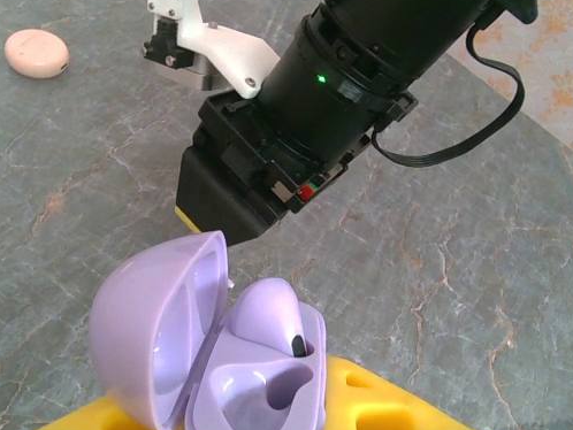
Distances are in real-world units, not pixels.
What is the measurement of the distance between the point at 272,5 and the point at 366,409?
1.909ft

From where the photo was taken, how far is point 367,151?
0.455 m

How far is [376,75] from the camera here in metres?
0.196

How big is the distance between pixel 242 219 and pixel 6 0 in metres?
0.369

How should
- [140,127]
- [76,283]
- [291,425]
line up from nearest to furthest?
[291,425] → [76,283] → [140,127]

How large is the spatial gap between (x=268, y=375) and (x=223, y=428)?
0.014 metres

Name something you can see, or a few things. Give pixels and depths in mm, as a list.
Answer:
- closed salmon-pink case (37,53): 357 mm
- lilac charging case (254,406): 70 mm

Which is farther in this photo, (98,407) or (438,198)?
(438,198)

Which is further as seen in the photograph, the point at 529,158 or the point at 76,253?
the point at 529,158

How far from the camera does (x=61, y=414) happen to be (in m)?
0.230

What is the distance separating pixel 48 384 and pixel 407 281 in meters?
0.267

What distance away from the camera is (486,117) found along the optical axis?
57.2cm

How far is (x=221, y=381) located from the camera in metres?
0.069

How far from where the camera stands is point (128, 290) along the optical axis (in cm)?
6.5

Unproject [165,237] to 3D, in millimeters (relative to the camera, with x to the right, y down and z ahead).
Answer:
(-87, 16, 318)

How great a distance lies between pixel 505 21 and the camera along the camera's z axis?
0.638m

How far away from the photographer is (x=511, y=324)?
1.248ft

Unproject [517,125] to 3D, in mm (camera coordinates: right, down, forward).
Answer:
(285, -110, 585)
